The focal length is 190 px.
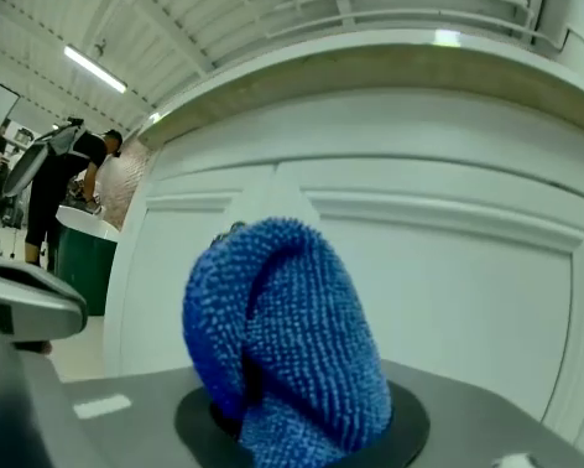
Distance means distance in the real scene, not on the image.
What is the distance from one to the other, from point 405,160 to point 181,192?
0.818ft

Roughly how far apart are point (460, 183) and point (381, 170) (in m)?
0.055

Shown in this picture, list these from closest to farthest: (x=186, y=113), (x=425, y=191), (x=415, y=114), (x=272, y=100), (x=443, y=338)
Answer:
1. (x=443, y=338)
2. (x=425, y=191)
3. (x=415, y=114)
4. (x=272, y=100)
5. (x=186, y=113)

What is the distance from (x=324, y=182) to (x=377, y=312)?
3.85 inches

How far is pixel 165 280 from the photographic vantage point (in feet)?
0.649

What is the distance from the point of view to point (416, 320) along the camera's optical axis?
8.6 cm

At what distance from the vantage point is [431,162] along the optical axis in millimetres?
108

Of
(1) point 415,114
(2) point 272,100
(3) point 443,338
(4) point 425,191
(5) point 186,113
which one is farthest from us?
(5) point 186,113

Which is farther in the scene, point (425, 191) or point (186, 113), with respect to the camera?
point (186, 113)

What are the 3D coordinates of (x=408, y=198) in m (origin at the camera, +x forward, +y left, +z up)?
(0.107, -0.074, 0.024)

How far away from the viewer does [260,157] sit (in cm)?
17.9

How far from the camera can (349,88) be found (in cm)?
16.2

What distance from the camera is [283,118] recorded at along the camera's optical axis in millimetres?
186

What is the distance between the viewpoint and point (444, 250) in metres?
0.091

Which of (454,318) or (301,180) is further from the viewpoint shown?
(301,180)

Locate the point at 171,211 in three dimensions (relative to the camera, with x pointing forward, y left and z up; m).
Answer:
(0.234, 0.163, 0.034)

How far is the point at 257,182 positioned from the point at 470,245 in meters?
0.171

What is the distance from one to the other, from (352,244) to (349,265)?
0.014 metres

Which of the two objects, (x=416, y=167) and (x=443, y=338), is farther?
(x=416, y=167)

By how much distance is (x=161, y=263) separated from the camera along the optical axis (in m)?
0.211

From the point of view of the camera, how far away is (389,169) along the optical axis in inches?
4.71

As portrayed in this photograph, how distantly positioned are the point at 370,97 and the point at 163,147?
1.199 feet

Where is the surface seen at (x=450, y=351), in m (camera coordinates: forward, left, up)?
(0.071, -0.089, -0.063)
